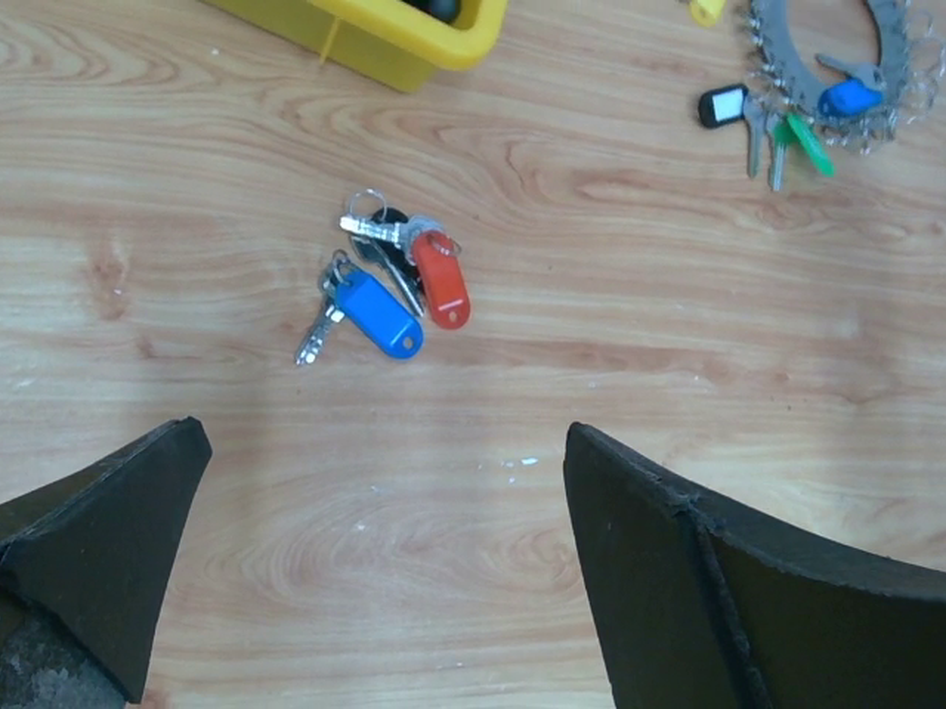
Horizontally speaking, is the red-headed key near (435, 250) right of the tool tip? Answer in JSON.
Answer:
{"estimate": true}
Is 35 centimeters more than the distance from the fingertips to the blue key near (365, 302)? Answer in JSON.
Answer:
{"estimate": true}
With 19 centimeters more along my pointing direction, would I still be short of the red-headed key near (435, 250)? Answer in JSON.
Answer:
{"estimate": false}
